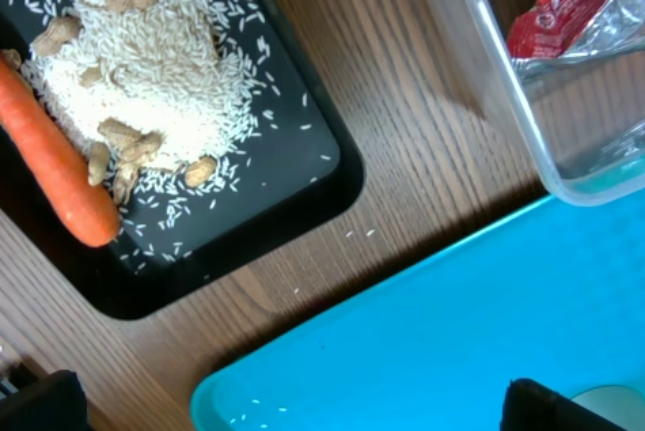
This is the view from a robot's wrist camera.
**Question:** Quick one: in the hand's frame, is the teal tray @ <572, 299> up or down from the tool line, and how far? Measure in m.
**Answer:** The up/down offset of the teal tray @ <572, 299> from the tool axis, in the gripper's frame, is 0.104 m down.

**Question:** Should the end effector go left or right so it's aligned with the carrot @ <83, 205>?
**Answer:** For the carrot @ <83, 205>, it's left.

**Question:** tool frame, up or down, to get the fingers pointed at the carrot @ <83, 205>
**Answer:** To aim directly at the carrot @ <83, 205>, the end effector must shift, in its own frame, down.

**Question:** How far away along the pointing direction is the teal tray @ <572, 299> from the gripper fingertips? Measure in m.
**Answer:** About 0.190 m along the axis.

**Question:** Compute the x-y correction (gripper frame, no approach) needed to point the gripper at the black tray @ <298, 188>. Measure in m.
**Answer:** Move 0.002 m to the right and 0.022 m down.

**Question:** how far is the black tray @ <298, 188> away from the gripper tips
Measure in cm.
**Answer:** roughly 19.5 cm

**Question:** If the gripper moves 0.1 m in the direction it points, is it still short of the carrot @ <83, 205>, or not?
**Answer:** yes

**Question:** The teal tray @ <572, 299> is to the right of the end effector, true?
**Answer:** yes

